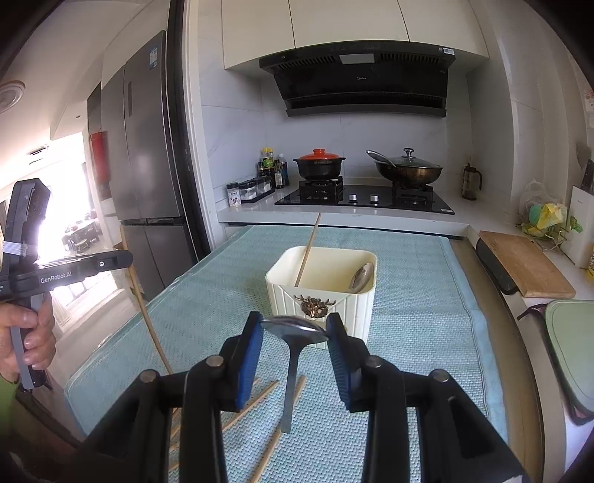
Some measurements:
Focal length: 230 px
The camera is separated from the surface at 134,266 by 1490 mm.
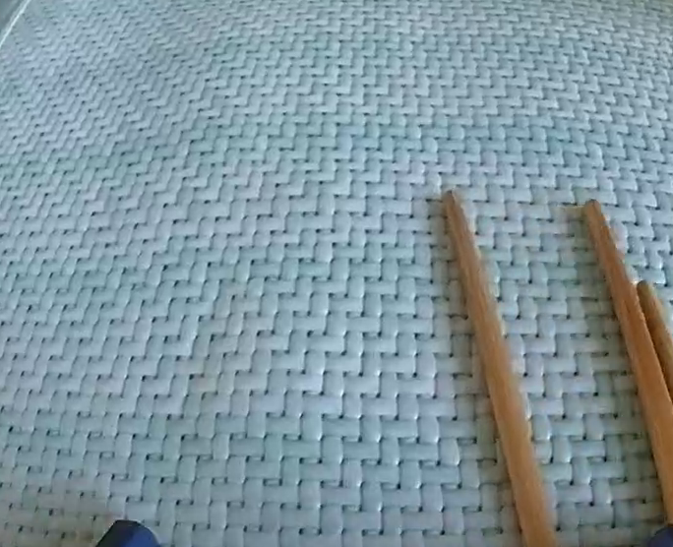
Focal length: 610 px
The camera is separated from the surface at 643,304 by 130 mm.
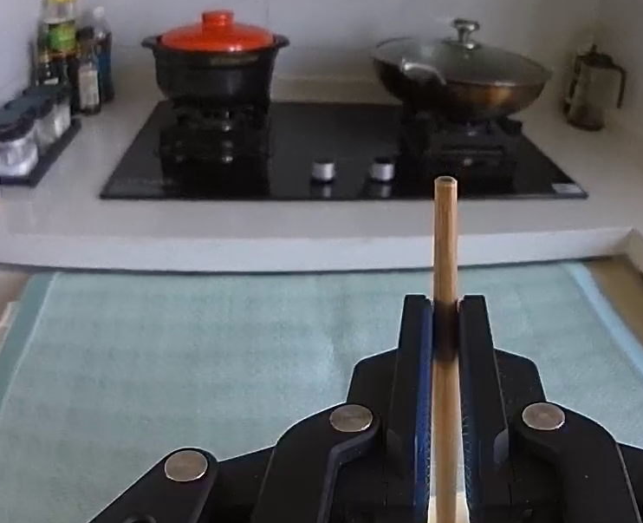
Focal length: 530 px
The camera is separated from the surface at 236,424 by 502 mm.
